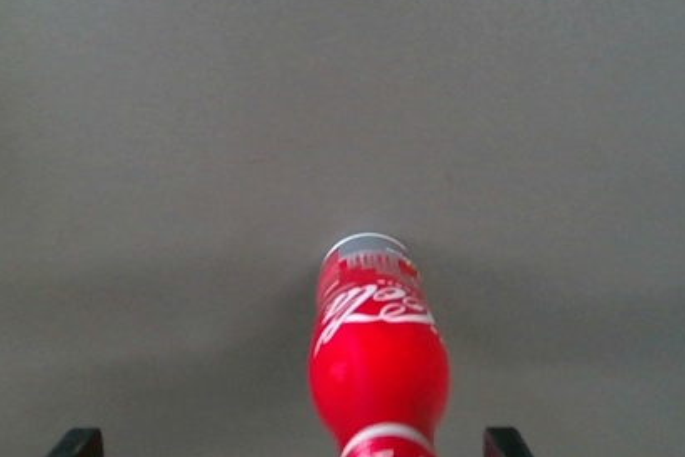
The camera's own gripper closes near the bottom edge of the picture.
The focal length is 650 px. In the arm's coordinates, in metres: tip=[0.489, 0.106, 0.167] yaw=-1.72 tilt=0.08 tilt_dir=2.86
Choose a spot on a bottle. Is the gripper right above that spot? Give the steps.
Bottle: at (377, 377)
Where the gripper would land: (313, 251)
Gap right in the picture ≈ 0.024 m
Gap up in the picture ≈ 0.000 m
Picture right, in the arm's axes = (cos(yaw), sin(yaw)) = (cos(-1.72), sin(-1.72)) = (-0.149, -0.989)
Picture up, in the arm's axes = (-sin(yaw), cos(yaw)) = (0.989, -0.149)
Move = gap right * picture right + gap up * picture up = 0.024 * (-0.149, -0.989) + 0.000 * (0.989, -0.149) = (-0.004, -0.024) m
Goal = tip + move = (0.489, 0.106) + (-0.004, -0.024) = (0.485, 0.082) m
Distance to move = sqrt((-0.004)^2 + (-0.024)^2) = 0.024 m
Lined up (within 0.02 m)? 0.024 >= 0.02, so no
